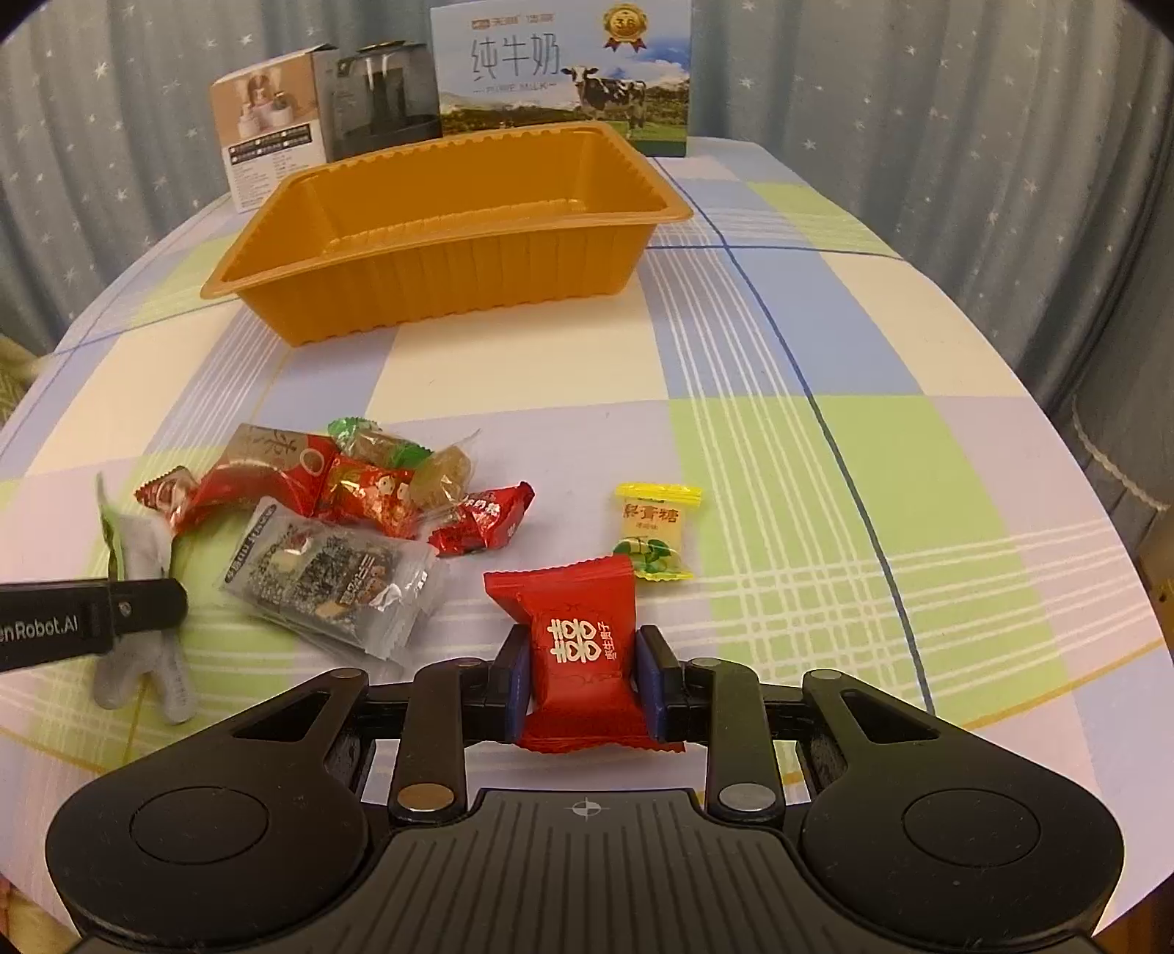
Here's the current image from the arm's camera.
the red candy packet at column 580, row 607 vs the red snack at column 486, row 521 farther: The red snack
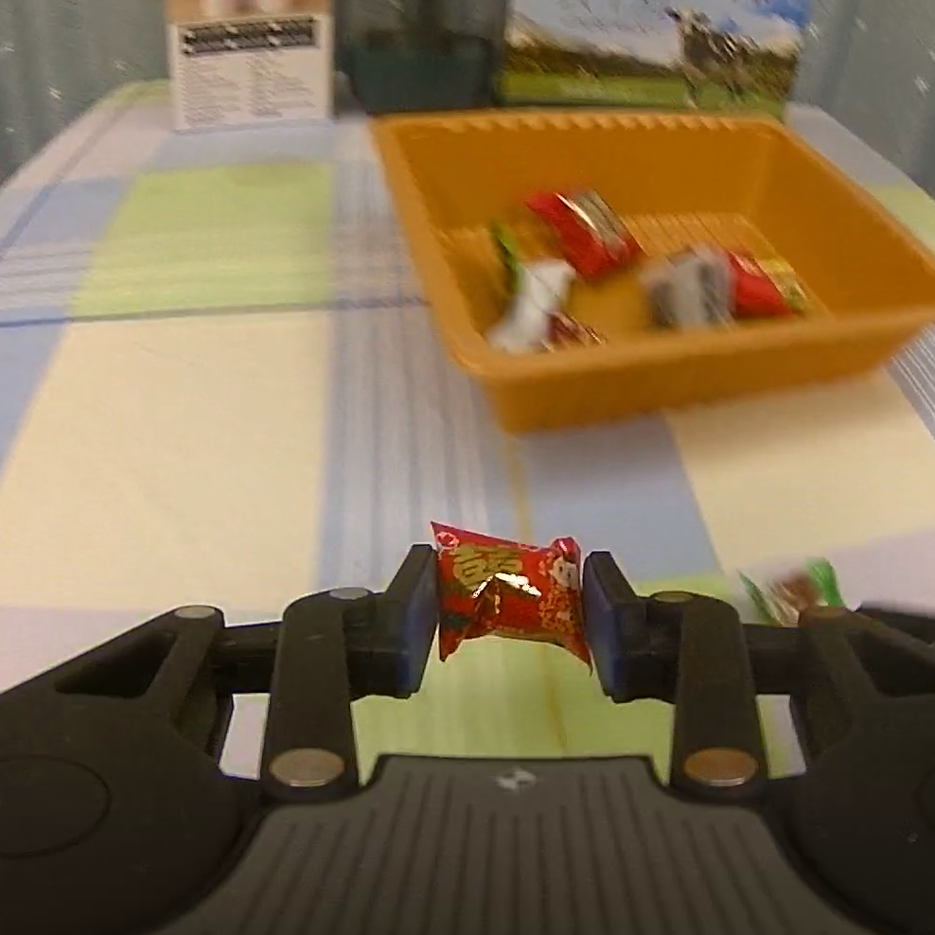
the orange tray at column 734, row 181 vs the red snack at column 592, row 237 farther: The orange tray
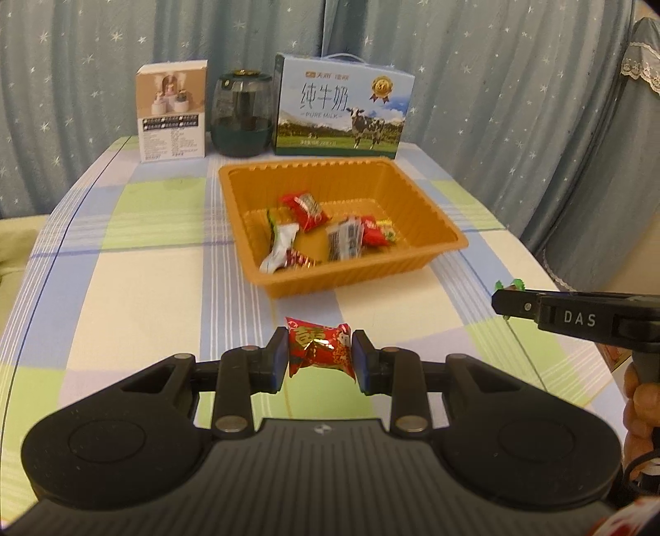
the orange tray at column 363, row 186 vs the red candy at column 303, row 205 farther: The orange tray
